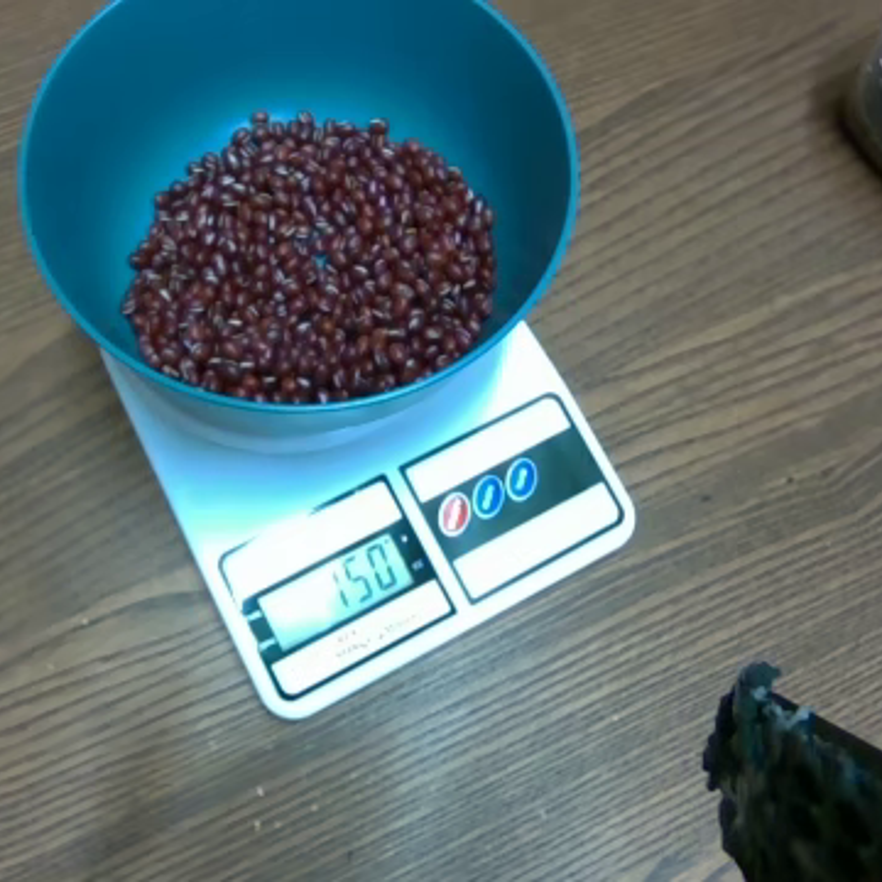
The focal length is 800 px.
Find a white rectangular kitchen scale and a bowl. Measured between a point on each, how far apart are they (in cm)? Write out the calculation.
White rectangular kitchen scale: at (376, 540), depth ≈ 28.8 cm
Bowl: at (175, 64), depth ≈ 28.3 cm
Offset across the image ≈ 18.5 cm
Depth offset = 28.8 - 28.3 = 0.5 cm
Straight-line distance = sqrt(offset across the image^2 + depth offset^2) = sqrt(18.5^2 + 0.5^2) = 18.5 cm
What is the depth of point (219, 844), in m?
0.27
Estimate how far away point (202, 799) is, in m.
0.28
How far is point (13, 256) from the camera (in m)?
0.35
